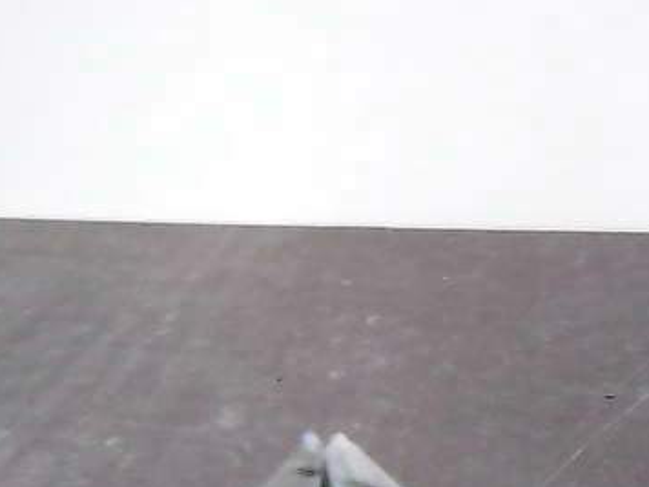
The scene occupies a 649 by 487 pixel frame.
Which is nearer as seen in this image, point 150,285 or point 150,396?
point 150,396

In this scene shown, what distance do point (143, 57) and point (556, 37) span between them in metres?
0.379

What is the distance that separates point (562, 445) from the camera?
495 mm

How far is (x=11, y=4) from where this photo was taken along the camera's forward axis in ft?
2.610

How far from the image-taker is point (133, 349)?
24.46 inches

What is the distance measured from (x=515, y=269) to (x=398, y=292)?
0.112m

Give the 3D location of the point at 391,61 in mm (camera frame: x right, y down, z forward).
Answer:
(60, -165, 761)

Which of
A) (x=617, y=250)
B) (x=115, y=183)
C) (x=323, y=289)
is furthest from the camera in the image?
(x=115, y=183)

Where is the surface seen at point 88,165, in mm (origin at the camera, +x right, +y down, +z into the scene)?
(-240, -79, 845)

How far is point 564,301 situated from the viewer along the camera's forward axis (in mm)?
665

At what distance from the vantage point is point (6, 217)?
0.885 metres

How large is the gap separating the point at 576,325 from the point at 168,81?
0.440 m

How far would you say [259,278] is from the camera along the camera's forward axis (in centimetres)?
72.8

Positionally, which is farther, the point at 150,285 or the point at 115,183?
the point at 115,183

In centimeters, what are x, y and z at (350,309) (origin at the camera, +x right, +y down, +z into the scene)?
(2.2, 5.4, 66.7)

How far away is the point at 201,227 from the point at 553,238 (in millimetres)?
349

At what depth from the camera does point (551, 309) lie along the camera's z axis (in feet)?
2.142

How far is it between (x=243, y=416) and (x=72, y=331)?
192mm

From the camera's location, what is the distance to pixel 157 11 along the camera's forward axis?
777mm

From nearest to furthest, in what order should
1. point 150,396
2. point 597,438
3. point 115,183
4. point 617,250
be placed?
point 597,438
point 150,396
point 617,250
point 115,183

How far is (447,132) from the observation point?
77.7 centimetres

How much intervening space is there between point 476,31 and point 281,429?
0.410m

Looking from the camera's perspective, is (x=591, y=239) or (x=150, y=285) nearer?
(x=150, y=285)
